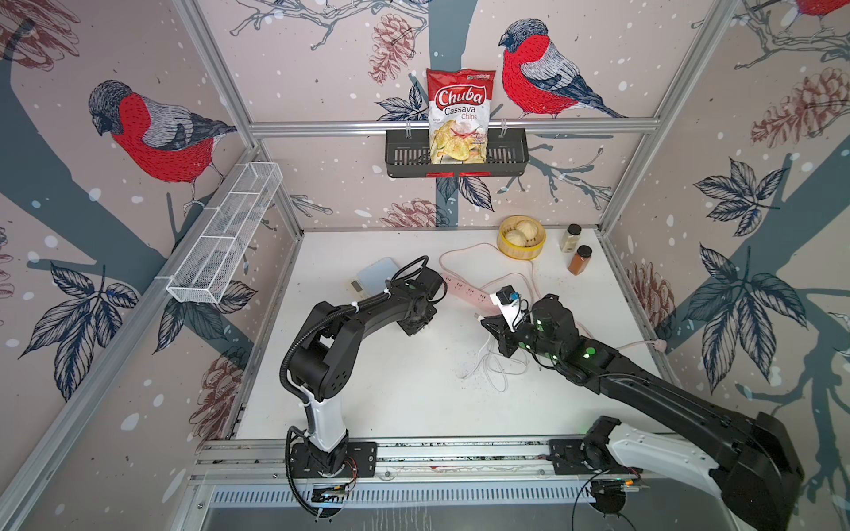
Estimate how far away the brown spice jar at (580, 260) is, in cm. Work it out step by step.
Edges: (572, 275), (588, 245)
Physical size ≈ 11.4 cm
Apparent size = √((588 - 572)² + (275 - 245)²) = 34 px
Focal length ≈ 320 px
Distance from the camera = focal length × physical size / apparent size = 320 × 11.4 / 34 = 107.3 cm
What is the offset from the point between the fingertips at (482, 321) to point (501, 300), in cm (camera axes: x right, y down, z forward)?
2.5, -6.7, -10.3
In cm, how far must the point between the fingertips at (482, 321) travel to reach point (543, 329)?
19.8
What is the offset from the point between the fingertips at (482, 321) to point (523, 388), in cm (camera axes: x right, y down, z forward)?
12.4, 19.7, 8.6
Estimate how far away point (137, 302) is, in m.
0.608
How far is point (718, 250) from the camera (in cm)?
77.7
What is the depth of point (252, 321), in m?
0.989
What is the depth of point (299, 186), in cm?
112.9
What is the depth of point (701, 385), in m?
0.835
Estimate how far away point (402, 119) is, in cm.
97.0
